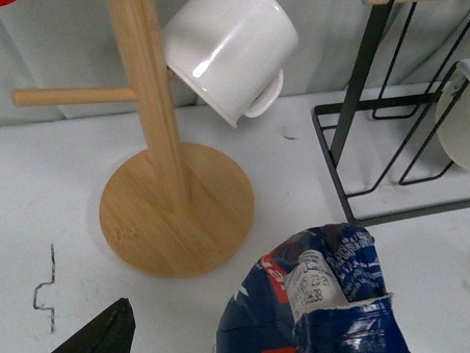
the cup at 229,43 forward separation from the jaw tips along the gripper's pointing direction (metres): 0.167
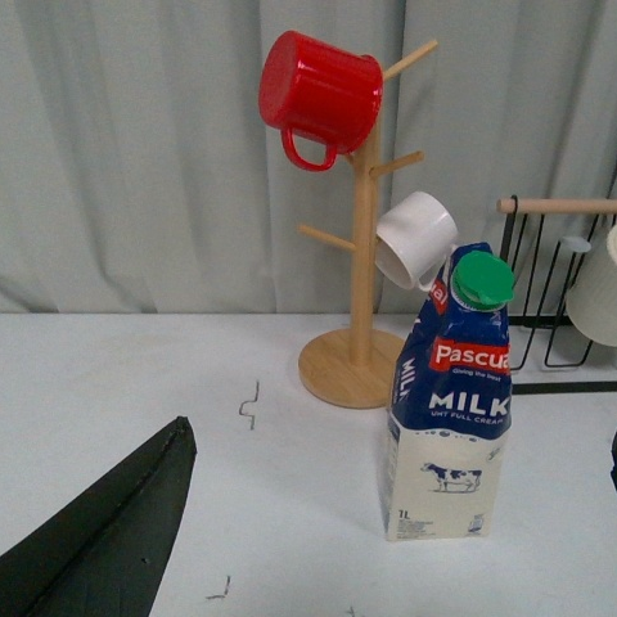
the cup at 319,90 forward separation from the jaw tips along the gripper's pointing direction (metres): 0.303
